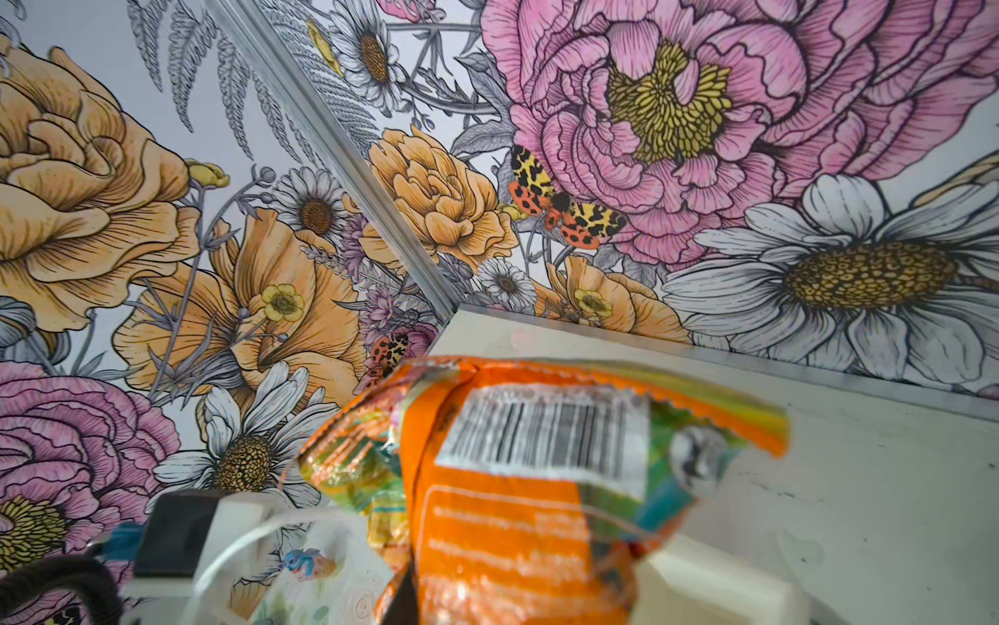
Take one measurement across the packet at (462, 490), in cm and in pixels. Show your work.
True size ≈ 9.1 cm
Edge pixels: (319, 489), (711, 492)
Apparent size = √((711 - 319)² + (492 - 489)²) = 392 px
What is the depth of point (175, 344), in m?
0.468
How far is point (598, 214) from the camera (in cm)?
41.4
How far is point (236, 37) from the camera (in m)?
0.463
